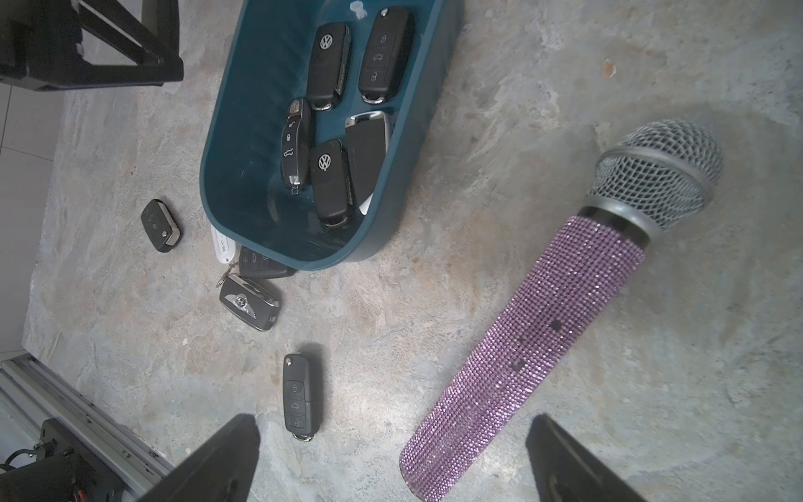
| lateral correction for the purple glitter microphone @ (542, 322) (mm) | right by 81 |
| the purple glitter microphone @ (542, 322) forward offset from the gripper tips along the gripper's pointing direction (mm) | 61 |
